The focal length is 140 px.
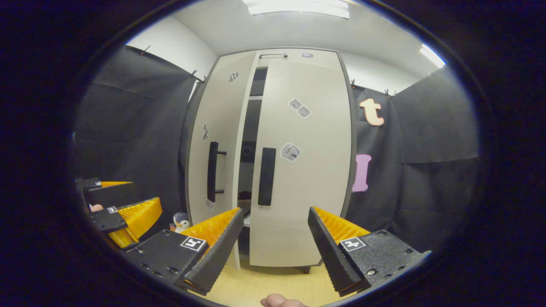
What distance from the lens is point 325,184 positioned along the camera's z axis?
287 millimetres

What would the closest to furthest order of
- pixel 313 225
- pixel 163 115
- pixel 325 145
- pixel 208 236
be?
pixel 208 236 < pixel 313 225 < pixel 325 145 < pixel 163 115

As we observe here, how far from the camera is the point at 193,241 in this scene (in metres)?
0.061

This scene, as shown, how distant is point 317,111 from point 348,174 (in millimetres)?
188

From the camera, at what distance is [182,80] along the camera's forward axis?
793mm

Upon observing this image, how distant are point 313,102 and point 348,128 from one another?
11.5 cm

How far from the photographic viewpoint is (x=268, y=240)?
27.2 cm

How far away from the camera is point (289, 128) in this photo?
289mm

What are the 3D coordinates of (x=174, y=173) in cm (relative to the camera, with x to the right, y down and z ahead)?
(-78.5, 14.7, 85.4)

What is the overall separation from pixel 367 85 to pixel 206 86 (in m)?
1.209

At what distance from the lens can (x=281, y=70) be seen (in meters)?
0.308

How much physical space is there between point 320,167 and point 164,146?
1047 millimetres

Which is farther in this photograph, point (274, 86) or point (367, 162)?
point (367, 162)

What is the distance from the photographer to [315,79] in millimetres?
306

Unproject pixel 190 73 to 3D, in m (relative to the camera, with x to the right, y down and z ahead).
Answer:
(-0.766, -0.862, 0.821)

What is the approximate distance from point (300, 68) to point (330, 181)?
0.356 m

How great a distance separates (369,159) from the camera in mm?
782

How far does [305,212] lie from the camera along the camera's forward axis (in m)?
0.280

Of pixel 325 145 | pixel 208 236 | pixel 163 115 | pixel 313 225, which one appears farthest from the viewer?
pixel 163 115

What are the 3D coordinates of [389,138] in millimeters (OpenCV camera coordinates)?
(851, -152, 734)

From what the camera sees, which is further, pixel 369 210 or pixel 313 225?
pixel 369 210

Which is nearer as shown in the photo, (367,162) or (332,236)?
(332,236)

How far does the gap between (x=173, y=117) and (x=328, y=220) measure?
3.895ft
